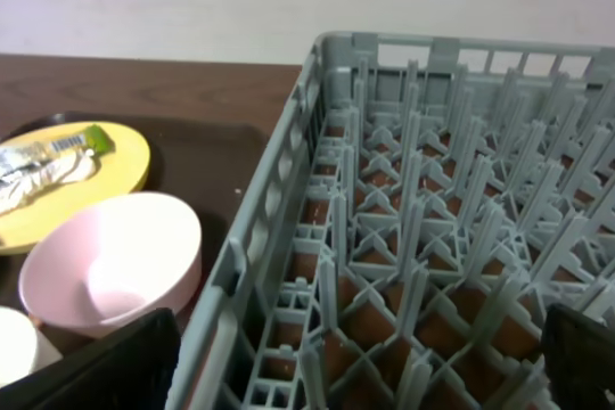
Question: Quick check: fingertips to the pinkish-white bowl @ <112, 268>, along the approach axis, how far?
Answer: approximately 7.0 inches

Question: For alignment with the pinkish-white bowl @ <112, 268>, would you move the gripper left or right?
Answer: left

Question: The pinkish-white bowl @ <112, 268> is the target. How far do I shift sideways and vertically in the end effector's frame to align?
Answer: left by 7.8 inches, then down by 4.0 inches

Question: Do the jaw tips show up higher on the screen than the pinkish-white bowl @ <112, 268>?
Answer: no

